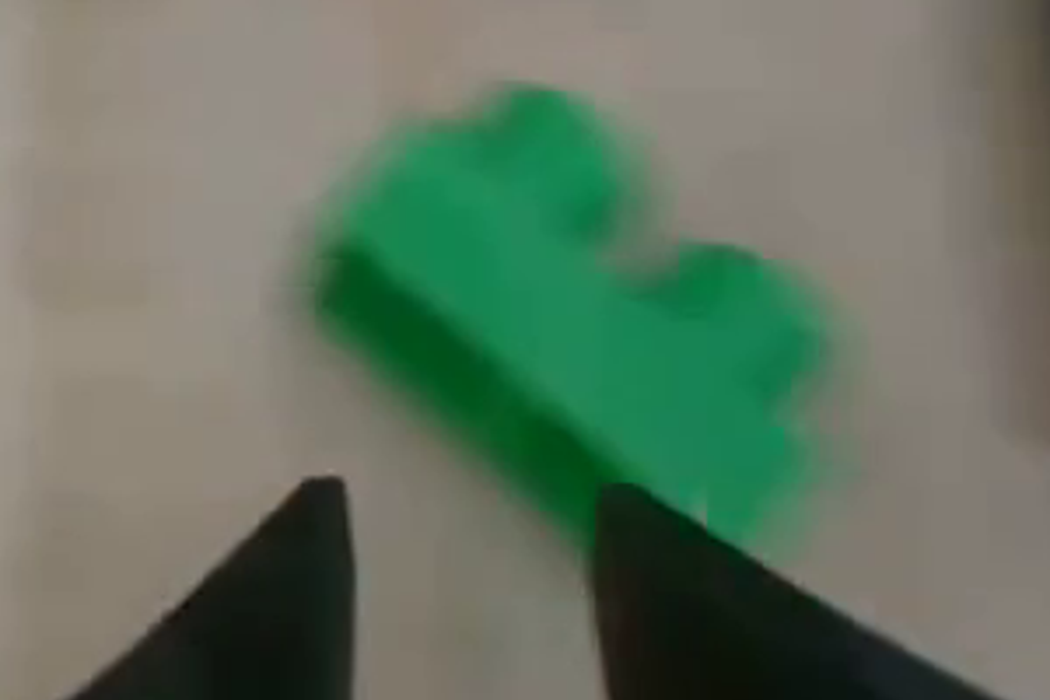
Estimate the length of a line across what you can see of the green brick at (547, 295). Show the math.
Actual size ≈ 6.2 cm
Opposite edges: (378, 155), (795, 502)
Size in the image = √((795 - 378)² + (502 - 155)²) = 542 px
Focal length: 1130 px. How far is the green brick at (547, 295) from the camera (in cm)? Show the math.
Distance from the camera = focal length × actual size / size in the image = 1130 × 6.2 / 542 = 12.9 cm
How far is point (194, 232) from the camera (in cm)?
15.6
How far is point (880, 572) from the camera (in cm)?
15.3
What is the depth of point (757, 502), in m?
0.128
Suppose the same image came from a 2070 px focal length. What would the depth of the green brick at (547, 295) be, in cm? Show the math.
Distance from the camera = focal length × actual size / size in the image = 2070 × 6.2 / 542 = 23.7 cm
